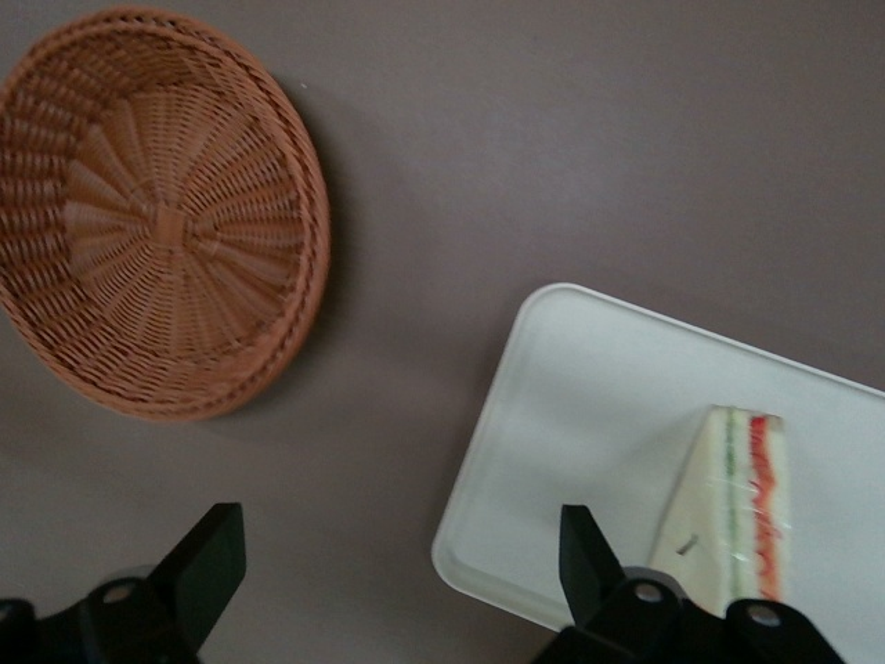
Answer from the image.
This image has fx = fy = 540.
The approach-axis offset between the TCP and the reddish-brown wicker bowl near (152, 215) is 29.0 centimetres.
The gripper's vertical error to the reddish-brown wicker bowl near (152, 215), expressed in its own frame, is 10.6 centimetres up.
